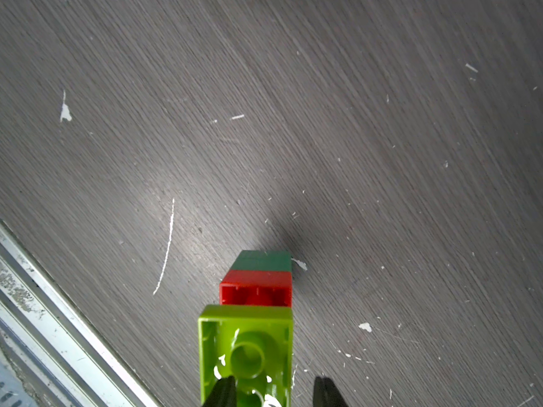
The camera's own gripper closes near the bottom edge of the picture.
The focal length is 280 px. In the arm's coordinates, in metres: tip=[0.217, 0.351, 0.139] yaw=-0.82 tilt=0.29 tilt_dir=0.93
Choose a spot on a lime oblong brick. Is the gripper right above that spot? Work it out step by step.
Lime oblong brick: pixel (246, 367)
Going straight down, the gripper lands at: (282, 390)
Gap right in the image: about -0.012 m
Gap up in the image: about 0.010 m
Image right, in the arm's axes = (cos(yaw), sin(yaw)) = (cos(-0.82), sin(-0.82)) = (0.682, -0.731)
Image up, in the arm's axes = (-sin(yaw), cos(yaw)) = (0.731, 0.682)
Move = gap right * image right + gap up * image up = -0.012 * (0.682, -0.731) + 0.010 * (0.731, 0.682) = (-0.001, 0.016) m
Target = tip + move = (0.217, 0.351) + (-0.001, 0.016) = (0.216, 0.367) m
Distance to move = sqrt((-0.001)^2 + 0.016^2) = 0.016 m
Lined up (within 0.02 m)? 0.016 < 0.02, so yes
